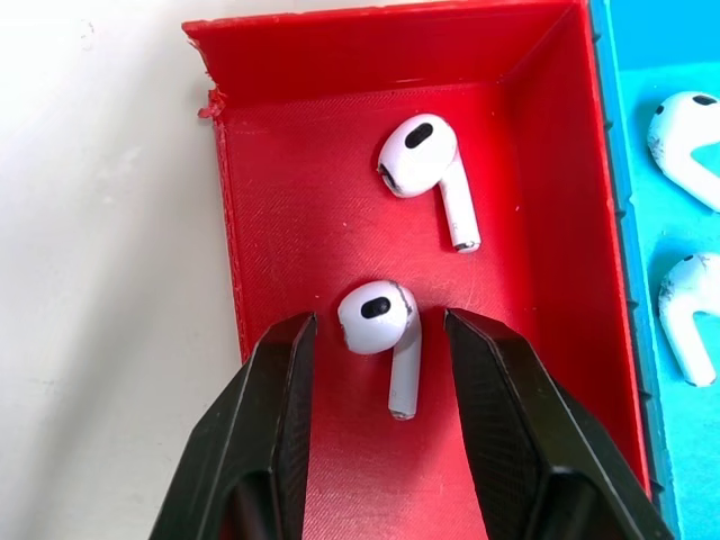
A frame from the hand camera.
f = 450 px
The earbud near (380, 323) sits 10 cm from the camera.
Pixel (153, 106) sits 11 cm from the camera.
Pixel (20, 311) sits 11 cm from the camera.
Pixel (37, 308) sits 11 cm from the camera.
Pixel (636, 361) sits 9 cm from the camera.
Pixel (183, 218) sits 11 cm from the camera.
